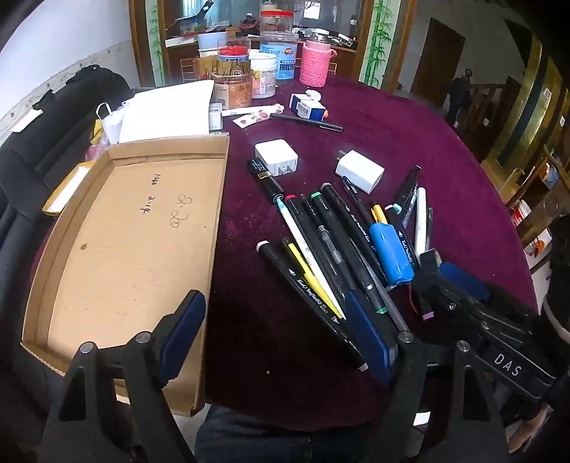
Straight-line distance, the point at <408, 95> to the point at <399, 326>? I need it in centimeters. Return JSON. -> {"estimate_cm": 464.2}
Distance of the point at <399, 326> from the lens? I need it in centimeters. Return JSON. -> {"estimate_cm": 16.9}
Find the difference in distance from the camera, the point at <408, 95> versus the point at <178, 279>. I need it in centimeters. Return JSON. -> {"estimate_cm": 282.6}
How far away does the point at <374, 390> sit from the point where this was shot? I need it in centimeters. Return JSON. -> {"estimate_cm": 14.0}
